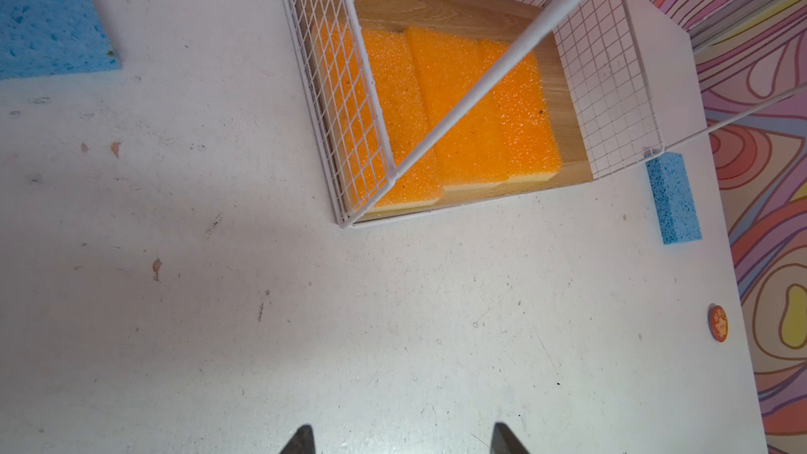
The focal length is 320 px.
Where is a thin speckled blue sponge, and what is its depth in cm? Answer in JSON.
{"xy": [674, 201], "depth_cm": 43.0}
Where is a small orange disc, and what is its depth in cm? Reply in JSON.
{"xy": [717, 314], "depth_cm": 46.2}
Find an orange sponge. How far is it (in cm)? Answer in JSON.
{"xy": [533, 152], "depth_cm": 27.7}
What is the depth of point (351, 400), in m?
0.206
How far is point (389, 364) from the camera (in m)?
0.222
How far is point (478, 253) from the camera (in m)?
0.276
